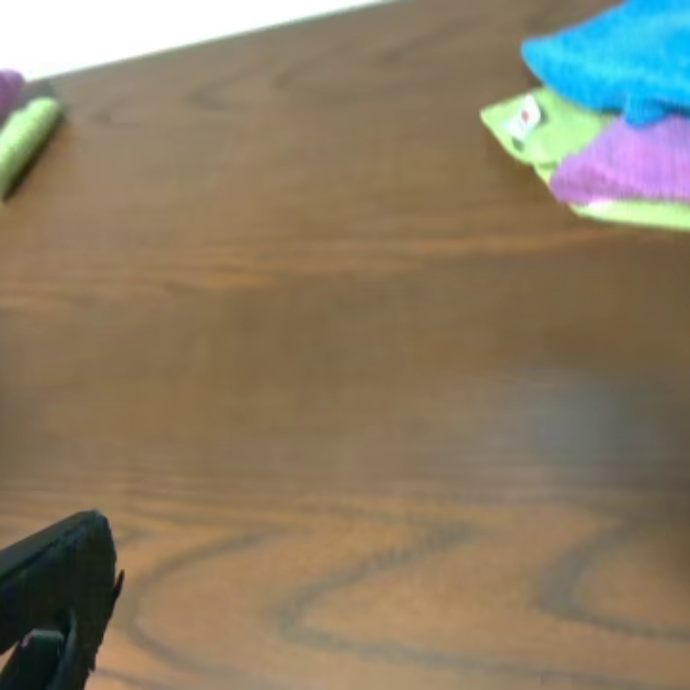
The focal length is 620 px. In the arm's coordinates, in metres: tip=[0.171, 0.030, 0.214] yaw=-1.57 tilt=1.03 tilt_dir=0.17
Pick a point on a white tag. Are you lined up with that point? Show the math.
White tag: at (526, 117)
Where the gripper would land if it went straight down: (550, 687)
Gap right in the image: about 0.024 m, after correcting for the viewing angle (in raw pixels, the point is left of the landing spot)
Gap up in the image: about 0.355 m
Image right, in the arm's axes = (cos(yaw), sin(yaw)) = (cos(-1.57), sin(-1.57)) = (0.001, -1.000)
Image up, in the arm's axes = (-sin(yaw), cos(yaw)) = (1.000, 0.001)
Move = gap right * image right + gap up * image up = 0.024 * (0.001, -1.000) + 0.355 * (1.000, 0.001) = (0.355, -0.024) m
New position = tip + move = (0.171, 0.030) + (0.355, -0.024) = (0.526, 0.006) m
Length of the move = sqrt(0.355^2 + (-0.024)^2) = 0.356 m
Lined up (within 0.02 m)? 0.356 >= 0.02, so no
